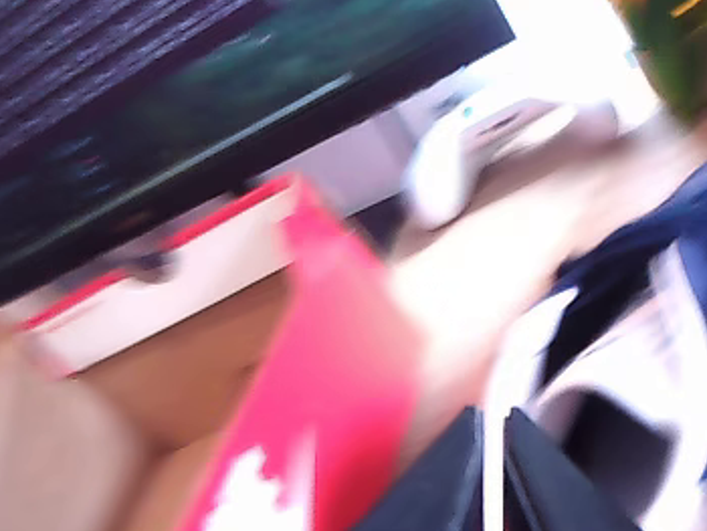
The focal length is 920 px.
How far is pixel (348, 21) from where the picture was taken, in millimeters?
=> 462 mm
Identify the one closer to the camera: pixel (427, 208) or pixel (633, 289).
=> pixel (633, 289)
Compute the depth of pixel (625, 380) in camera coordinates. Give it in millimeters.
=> 235 mm
